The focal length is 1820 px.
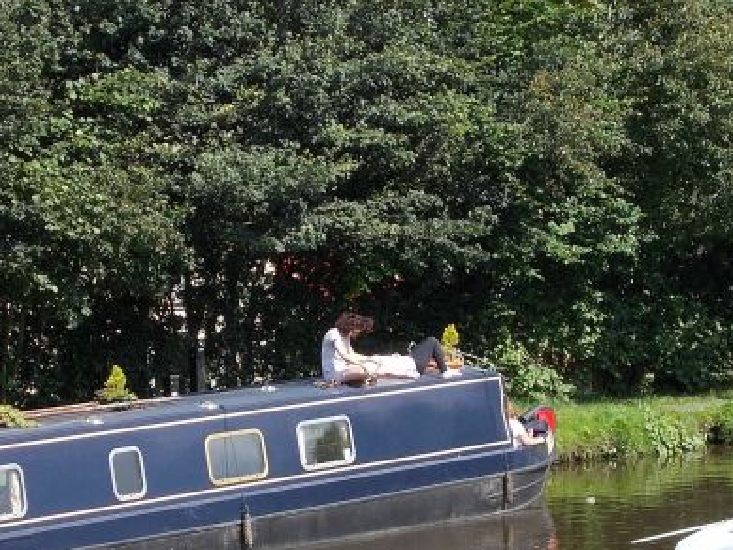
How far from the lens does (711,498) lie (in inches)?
1024

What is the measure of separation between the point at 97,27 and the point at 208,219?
11.7 ft

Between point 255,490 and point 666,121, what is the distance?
14153 mm

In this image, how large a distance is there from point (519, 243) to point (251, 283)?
4.97 metres

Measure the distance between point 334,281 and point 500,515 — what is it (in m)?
8.97

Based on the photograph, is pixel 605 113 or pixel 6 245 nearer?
pixel 6 245

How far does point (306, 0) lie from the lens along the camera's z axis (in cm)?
3085

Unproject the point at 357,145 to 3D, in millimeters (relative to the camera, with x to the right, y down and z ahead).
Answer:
(-160, -2176, 30631)

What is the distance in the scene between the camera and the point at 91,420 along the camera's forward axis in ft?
72.5

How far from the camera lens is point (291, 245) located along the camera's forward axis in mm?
29426

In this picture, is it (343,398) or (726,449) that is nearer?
(343,398)

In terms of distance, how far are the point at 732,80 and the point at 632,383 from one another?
6.72m

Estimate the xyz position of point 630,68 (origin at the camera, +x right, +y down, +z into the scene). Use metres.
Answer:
(4.95, -3.87, 34.13)

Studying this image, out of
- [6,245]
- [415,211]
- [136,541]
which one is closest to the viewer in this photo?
[136,541]

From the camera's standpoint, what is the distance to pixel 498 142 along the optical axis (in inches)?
1257

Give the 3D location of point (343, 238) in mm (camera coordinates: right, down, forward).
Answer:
(-384, -623, 30796)

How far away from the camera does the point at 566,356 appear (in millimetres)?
35639

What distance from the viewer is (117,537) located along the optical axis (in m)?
21.6

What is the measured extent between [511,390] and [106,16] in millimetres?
10431

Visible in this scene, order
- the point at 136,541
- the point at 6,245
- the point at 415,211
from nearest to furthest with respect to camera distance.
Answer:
1. the point at 136,541
2. the point at 6,245
3. the point at 415,211

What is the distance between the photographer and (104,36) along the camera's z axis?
95.8 ft

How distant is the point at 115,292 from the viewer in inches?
1176
